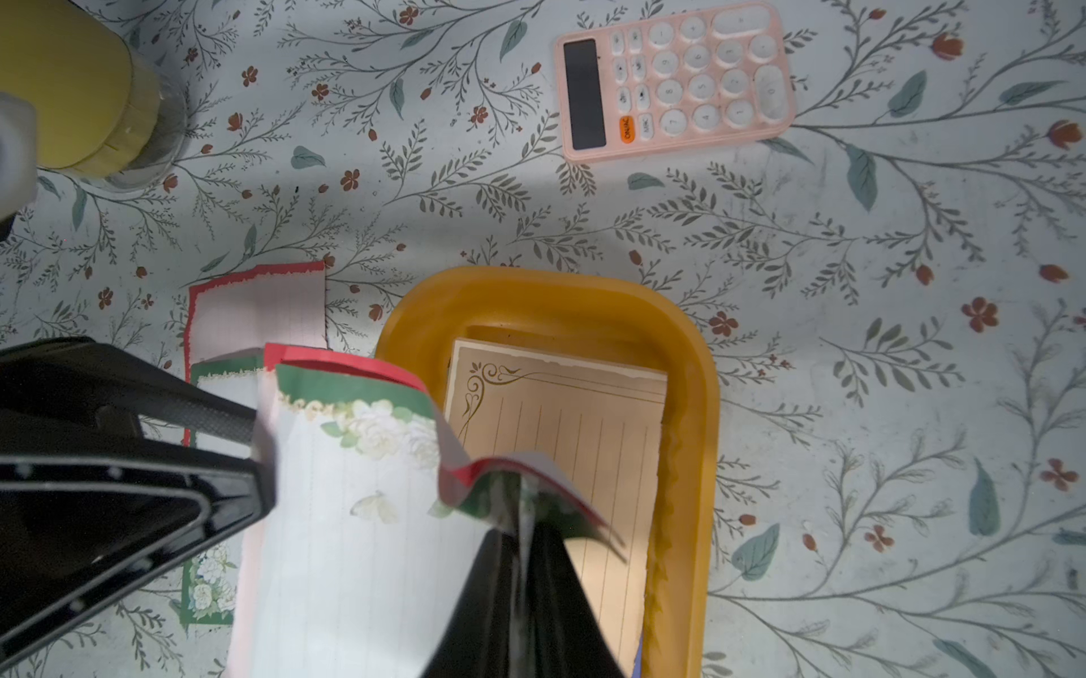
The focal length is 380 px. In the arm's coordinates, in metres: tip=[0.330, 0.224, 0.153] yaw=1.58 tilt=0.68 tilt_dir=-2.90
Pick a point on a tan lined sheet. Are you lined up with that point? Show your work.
Tan lined sheet: pixel (587, 422)
Where the gripper would land, going straight down: (530, 550)
Error right in the picture ≈ 0.010 m
Error up in the picture ≈ 0.027 m
Picture right, in the arm's axes = (cos(yaw), sin(yaw)) = (cos(1.58), sin(1.58)) = (-0.009, 1.000)
Picture up, in the arm's axes = (-sin(yaw), cos(yaw)) = (-1.000, -0.009)
Move = error right × picture right + error up × picture up = 0.010 × (-0.009, 1.000) + 0.027 × (-1.000, -0.009) = (-0.027, 0.010) m
Target = tip + move = (0.330, 0.224) + (-0.027, 0.010) = (0.303, 0.234) m
Length of the move = √((-0.027)² + 0.010²) = 0.029 m
Lined up (within 0.02 m)? 0.029 ≥ 0.02, so no
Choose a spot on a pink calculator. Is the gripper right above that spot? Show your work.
Pink calculator: pixel (674, 75)
Where the gripper would land, going straight down: (530, 550)
Error right in the picture ≈ 0.070 m
Error up in the picture ≈ 0.230 m
Picture right, in the arm's axes = (cos(yaw), sin(yaw)) = (cos(1.58), sin(1.58)) = (-0.009, 1.000)
Picture up, in the arm's axes = (-sin(yaw), cos(yaw)) = (-1.000, -0.009)
Move = error right × picture right + error up × picture up = 0.070 × (-0.009, 1.000) + 0.230 × (-1.000, -0.009) = (-0.231, 0.068) m
Target = tip + move = (0.330, 0.224) + (-0.231, 0.068) = (0.099, 0.292) m
Length of the move = √((-0.231)² + 0.068²) = 0.241 m
Lined up (within 0.02 m)? 0.241 ≥ 0.02, so no
